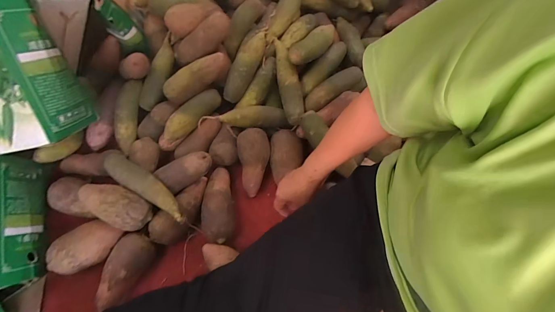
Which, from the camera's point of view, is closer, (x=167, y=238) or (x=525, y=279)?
(x=525, y=279)

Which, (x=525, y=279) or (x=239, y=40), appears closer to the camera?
(x=525, y=279)

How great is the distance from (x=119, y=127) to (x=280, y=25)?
49.4 centimetres

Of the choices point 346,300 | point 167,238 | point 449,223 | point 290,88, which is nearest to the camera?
point 449,223

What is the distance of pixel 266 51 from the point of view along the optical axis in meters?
0.779

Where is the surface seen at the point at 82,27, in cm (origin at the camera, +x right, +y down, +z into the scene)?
(-47.0, -31.0, 70.2)

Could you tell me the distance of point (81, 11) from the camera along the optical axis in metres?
0.675

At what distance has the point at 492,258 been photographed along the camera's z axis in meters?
0.207

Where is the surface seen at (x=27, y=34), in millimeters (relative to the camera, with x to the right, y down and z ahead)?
(-446, -216, 520)

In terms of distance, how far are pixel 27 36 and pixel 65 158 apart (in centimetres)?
31.2

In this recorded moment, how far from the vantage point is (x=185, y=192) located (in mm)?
689

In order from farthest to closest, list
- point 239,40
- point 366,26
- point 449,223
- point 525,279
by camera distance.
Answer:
point 366,26, point 239,40, point 449,223, point 525,279

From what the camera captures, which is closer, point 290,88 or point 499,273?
point 499,273

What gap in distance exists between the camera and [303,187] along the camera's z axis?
51.1 centimetres

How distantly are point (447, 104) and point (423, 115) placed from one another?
0.274 feet

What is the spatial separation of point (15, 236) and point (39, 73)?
0.330 metres

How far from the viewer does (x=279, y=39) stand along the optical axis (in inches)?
30.23

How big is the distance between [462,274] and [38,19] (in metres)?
0.747

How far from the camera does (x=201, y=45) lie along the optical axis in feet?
2.364

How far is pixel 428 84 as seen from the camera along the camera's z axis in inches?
9.70

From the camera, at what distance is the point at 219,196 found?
68.5 cm

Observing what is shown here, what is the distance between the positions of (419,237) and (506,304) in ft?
0.298

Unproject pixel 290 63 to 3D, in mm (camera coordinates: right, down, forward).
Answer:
(32, -232, 735)
